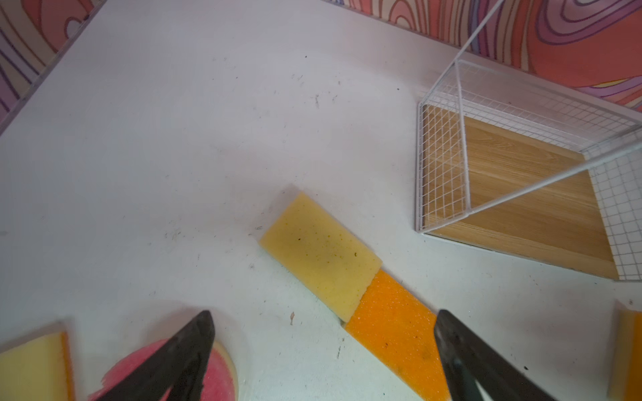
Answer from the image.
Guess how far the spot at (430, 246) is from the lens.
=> 27.9 cm
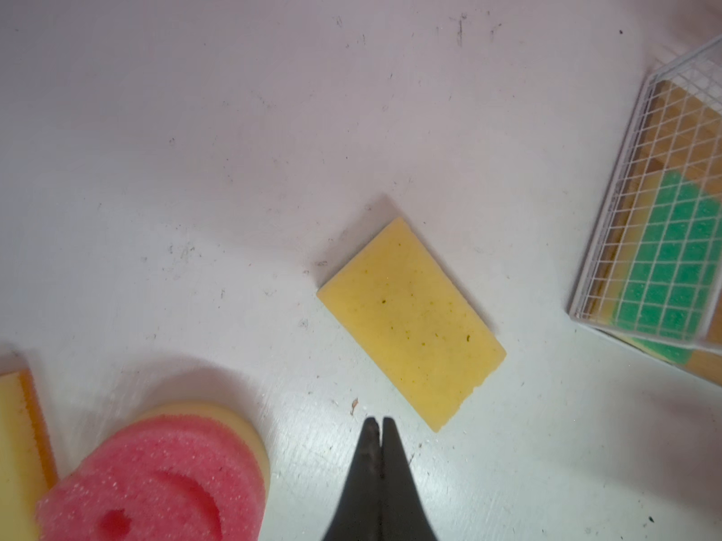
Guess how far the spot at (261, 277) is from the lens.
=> 19.8 cm
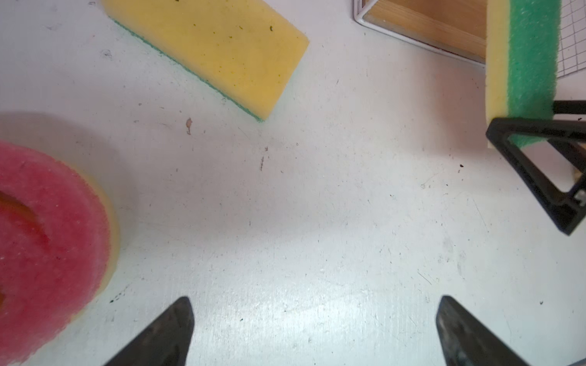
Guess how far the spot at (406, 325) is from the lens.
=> 23.4 cm
